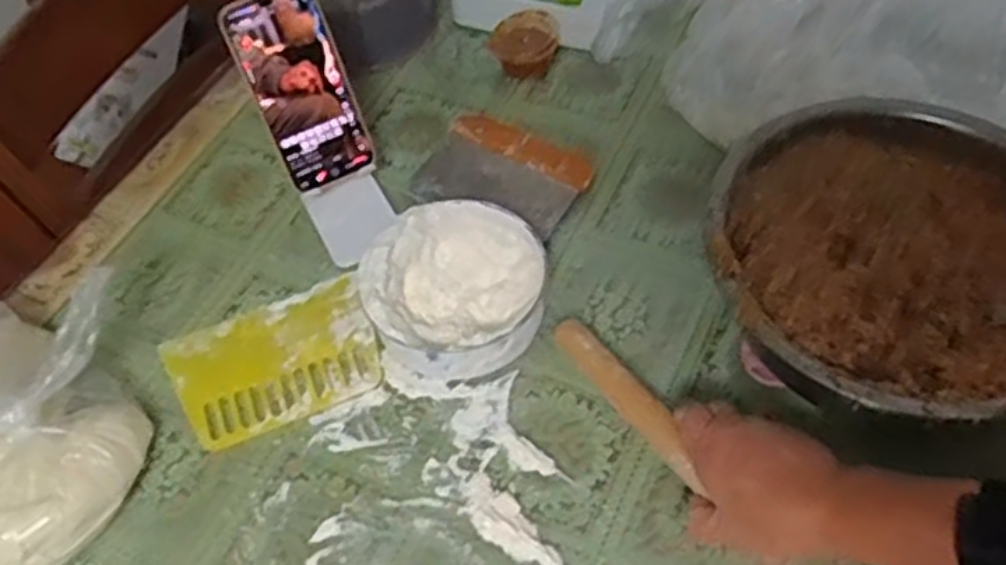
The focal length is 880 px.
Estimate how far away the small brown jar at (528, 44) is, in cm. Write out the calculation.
Edges: (488, 44), (559, 44)
Actual size across the line of sight ≈ 7.2 cm
Size in pixels = 559 - 488 = 71 px
Distance = focal length · actual size / size in pixels = 880 · 7.2 / 71 = 89.2 cm
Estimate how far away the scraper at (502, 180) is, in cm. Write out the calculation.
Edges: (436, 151), (576, 199)
Actual size across the line of sight ≈ 13.3 cm
Size in pixels = √((576 - 436)² + (199 - 151)²) = 148 px
Distance = focal length · actual size / size in pixels = 880 · 13.3 / 148 = 79.1 cm
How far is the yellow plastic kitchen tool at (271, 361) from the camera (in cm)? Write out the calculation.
Edges: (179, 401), (372, 325)
Actual size across the line of sight ≈ 16.4 cm
Size in pixels = √((372 - 179)² + (401 - 325)²) = 207 px
Distance = focal length · actual size / size in pixels = 880 · 16.4 / 207 = 69.7 cm
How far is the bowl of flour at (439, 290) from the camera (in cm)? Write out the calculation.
Edges: (355, 280), (545, 280)
Actual size across the line of sight ≈ 14.9 cm
Size in pixels = 545 - 355 = 190 px
Distance = focal length · actual size / size in pixels = 880 · 14.9 / 190 = 69.0 cm
